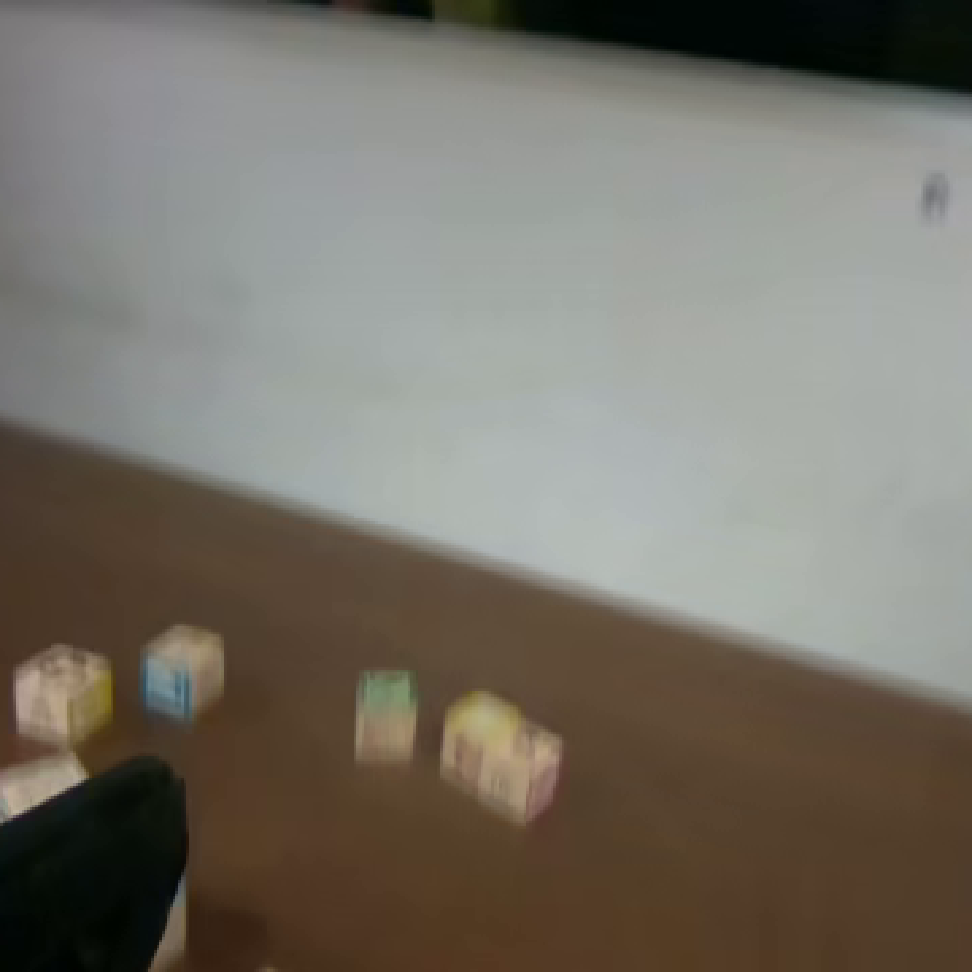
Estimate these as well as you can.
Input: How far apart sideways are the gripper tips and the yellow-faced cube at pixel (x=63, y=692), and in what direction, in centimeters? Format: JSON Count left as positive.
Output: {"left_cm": 26.7}
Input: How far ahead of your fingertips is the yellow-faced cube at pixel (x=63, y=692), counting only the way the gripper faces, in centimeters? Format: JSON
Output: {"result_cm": 27.0}
